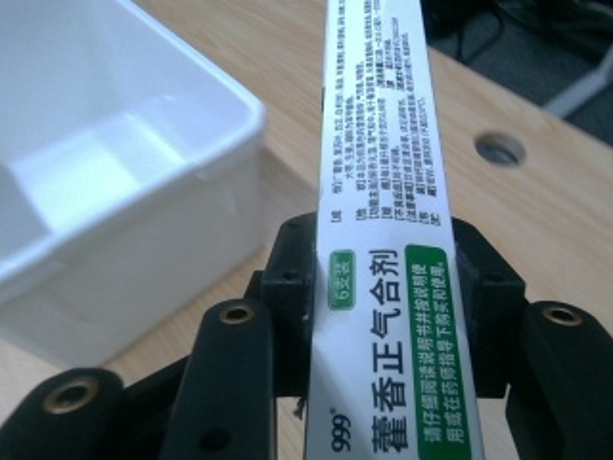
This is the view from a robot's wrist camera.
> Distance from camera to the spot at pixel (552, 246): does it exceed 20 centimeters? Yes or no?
Yes
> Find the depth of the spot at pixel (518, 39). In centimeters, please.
Roughly 181.3 centimeters
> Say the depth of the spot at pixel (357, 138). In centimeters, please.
Roughly 9.6 centimeters
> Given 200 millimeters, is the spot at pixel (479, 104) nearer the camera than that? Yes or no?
No
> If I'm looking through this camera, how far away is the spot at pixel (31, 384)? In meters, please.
Roughly 0.273 meters
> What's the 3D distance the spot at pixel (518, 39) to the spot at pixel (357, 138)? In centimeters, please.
Roughly 213.3 centimeters
